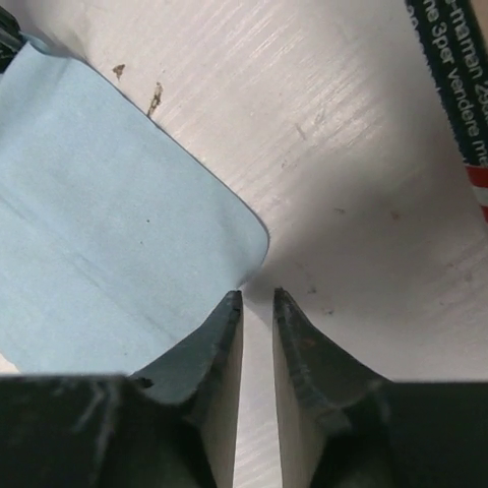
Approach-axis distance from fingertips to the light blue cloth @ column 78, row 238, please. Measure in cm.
Ignoring sideways offset, the light blue cloth @ column 78, row 238 is ahead of the fingertips along the gripper's axis by 2.9cm.
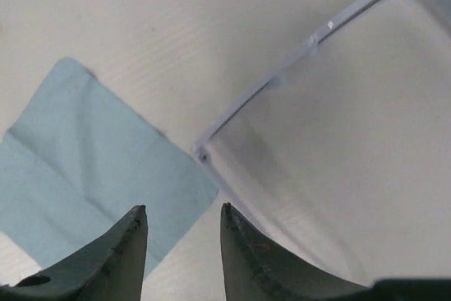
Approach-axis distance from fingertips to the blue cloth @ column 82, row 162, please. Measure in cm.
Ignoring sideways offset, the blue cloth @ column 82, row 162 is ahead of the fingertips along the gripper's axis by 7.7cm.
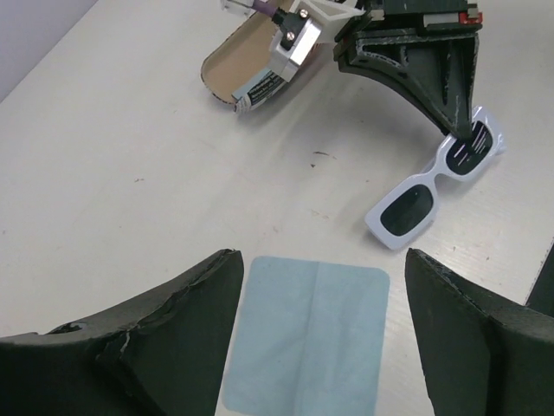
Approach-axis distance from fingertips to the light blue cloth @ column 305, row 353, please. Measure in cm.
Ignoring sideways offset, the light blue cloth @ column 305, row 353 is ahead of the fingertips along the gripper's axis by 3.4cm.
